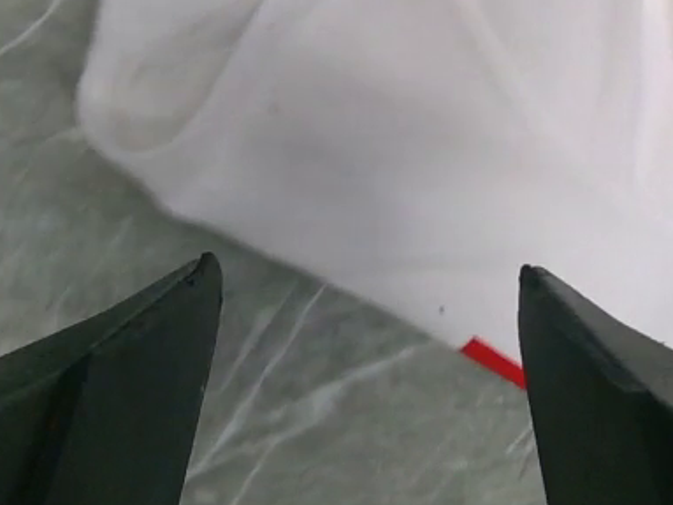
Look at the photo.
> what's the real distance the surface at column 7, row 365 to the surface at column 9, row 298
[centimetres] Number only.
13.9
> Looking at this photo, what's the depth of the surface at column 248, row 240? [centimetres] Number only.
23.9
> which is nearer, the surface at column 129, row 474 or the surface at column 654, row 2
surface at column 129, row 474
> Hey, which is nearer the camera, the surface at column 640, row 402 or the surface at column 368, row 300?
surface at column 640, row 402
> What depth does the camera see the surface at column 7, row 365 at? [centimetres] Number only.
9.4
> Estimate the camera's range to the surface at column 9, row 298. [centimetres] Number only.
22.1
